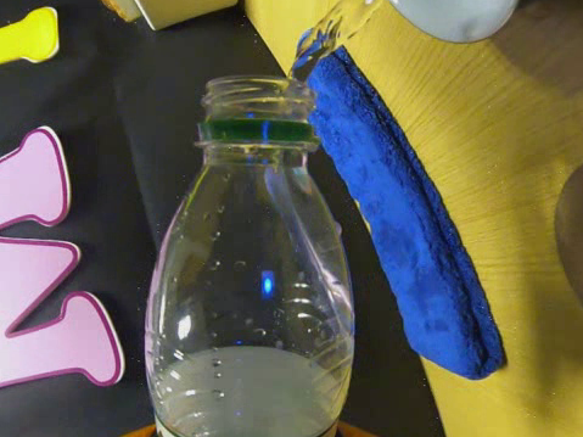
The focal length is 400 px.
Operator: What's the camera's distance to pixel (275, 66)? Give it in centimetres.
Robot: The depth is 53.8 cm.
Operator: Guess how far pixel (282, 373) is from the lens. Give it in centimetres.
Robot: Somewhere near 8.9 cm.
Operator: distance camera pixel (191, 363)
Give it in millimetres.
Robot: 87 mm or so.
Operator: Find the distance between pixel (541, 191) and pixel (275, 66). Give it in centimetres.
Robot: It's about 44.8 cm.
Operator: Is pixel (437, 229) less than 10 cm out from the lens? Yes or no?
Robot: no
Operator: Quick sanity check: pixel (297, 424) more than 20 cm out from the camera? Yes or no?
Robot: no
